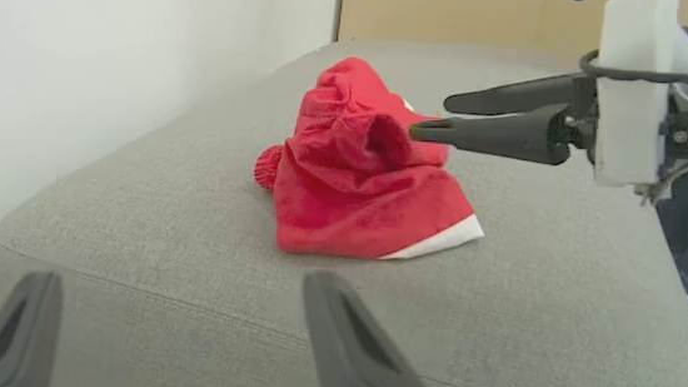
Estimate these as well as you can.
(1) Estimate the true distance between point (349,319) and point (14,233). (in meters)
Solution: approximately 0.432 m
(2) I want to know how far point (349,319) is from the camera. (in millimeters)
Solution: approximately 94 mm
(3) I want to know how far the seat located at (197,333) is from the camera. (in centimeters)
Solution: approximately 38.4 cm
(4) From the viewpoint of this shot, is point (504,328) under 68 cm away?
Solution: yes
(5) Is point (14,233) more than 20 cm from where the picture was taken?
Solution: yes
